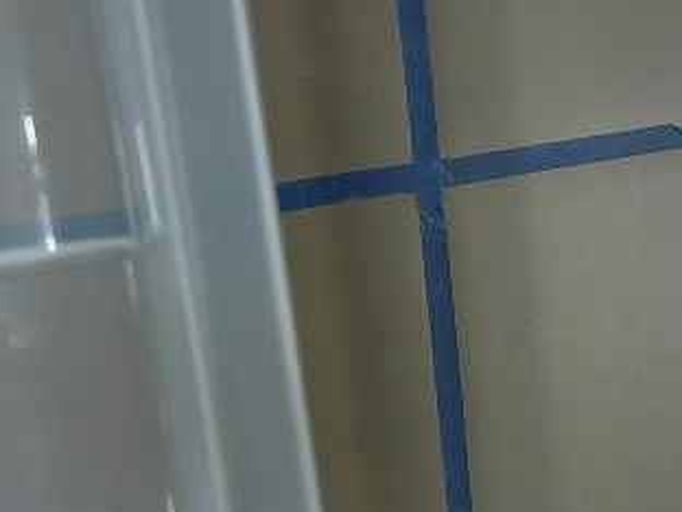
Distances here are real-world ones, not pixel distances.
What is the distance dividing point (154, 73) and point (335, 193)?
70mm

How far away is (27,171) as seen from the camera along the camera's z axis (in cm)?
31.5

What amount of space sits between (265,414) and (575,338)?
0.120 meters

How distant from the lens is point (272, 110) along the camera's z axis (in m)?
0.332

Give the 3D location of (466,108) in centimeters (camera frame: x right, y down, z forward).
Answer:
(4.4, -5.1, 35.1)

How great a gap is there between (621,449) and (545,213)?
10.3 centimetres

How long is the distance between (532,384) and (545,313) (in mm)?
27

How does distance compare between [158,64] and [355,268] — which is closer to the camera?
[158,64]

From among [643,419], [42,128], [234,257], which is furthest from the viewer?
[643,419]

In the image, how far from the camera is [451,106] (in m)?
0.349

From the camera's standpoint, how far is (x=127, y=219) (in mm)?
325

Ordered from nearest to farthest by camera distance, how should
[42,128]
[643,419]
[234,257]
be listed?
[42,128] < [234,257] < [643,419]

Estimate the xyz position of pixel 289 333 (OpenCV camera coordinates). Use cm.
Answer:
(-1.7, 2.6, 34.8)

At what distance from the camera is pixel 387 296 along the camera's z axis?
35.6cm

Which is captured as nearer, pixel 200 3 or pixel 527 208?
pixel 200 3

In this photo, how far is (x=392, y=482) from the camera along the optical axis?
370mm

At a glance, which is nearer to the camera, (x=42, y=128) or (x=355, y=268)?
(x=42, y=128)

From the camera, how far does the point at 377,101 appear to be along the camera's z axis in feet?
1.119

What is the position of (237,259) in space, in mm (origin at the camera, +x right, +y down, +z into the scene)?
(-33, 1, 338)

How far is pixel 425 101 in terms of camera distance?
0.346m

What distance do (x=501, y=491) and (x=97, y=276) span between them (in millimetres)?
169

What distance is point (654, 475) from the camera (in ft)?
1.326

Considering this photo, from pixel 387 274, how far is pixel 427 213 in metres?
0.025
